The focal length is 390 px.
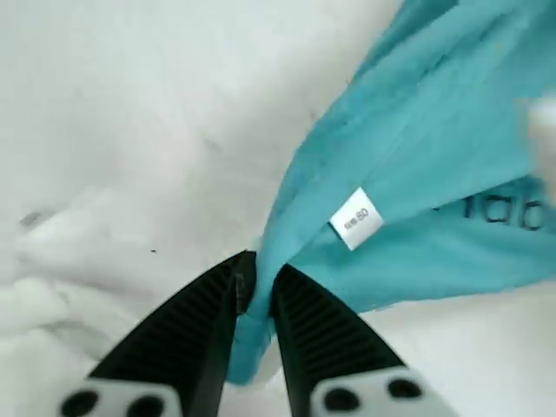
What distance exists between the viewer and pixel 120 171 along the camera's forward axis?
0.263 m

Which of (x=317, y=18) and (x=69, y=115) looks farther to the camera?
(x=69, y=115)

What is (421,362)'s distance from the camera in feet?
0.719

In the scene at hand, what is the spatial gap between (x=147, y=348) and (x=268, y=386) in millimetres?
175

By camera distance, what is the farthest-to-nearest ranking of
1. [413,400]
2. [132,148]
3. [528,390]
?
[132,148] → [528,390] → [413,400]

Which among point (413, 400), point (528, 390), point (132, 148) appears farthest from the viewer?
point (132, 148)

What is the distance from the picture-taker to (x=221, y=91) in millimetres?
238

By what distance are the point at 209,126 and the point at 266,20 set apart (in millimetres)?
69

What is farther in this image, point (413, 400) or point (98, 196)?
point (98, 196)

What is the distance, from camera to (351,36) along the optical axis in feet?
0.702

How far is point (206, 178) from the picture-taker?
24.6 cm

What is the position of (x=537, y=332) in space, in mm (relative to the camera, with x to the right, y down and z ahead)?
(133, 64, 202)

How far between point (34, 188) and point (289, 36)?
0.687ft

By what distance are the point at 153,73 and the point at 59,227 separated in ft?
0.364

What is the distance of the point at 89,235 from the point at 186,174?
0.068 meters

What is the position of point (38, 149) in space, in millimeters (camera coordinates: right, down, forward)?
(-170, -41, 281)

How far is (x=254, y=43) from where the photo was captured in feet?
0.752

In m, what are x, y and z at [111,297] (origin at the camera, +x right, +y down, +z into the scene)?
(-0.100, 0.054, 0.238)

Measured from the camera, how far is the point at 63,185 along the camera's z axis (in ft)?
0.906

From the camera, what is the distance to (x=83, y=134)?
0.881 ft

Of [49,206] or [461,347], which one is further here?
[49,206]

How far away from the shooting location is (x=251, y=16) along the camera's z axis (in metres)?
0.229

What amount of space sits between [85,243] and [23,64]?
0.494 feet
